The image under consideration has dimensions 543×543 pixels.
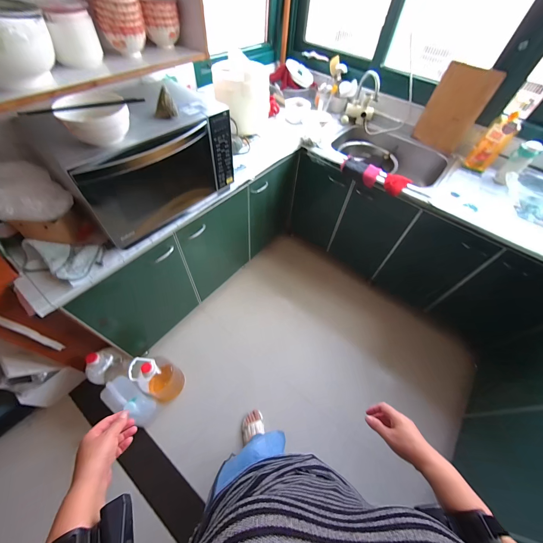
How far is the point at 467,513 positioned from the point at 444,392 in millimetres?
1386

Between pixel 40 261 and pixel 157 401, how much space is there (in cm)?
78.1

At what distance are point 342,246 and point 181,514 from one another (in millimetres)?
1510

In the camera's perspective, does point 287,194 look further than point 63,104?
Yes

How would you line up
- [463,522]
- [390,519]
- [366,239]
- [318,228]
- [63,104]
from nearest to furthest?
[390,519] → [463,522] → [63,104] → [366,239] → [318,228]

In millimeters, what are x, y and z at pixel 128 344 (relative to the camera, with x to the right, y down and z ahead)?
(-729, 375, 1238)

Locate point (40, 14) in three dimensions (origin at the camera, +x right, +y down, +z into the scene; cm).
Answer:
(-49.0, -54.7, 51.5)

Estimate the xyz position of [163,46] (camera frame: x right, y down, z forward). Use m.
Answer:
(-0.342, -0.710, 0.764)

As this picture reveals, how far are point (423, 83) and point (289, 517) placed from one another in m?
1.694

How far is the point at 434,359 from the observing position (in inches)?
57.60

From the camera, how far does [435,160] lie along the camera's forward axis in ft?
4.110

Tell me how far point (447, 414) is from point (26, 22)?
224.2 cm

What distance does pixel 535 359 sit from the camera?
969 millimetres

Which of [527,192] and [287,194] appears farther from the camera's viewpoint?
[287,194]

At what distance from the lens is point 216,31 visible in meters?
1.391

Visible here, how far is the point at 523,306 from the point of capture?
1.022 metres

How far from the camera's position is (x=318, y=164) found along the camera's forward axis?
1.254 meters

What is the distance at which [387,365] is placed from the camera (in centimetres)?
164.0

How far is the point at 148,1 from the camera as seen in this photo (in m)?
0.666

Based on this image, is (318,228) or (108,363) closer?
(108,363)

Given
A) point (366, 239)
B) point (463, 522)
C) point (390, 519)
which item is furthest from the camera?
point (366, 239)

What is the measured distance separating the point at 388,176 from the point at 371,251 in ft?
1.522

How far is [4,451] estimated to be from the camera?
1083 mm
